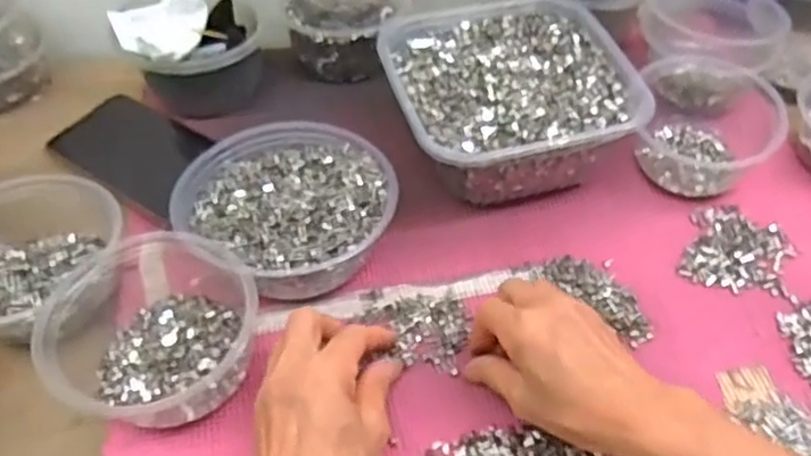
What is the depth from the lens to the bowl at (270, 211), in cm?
49.0
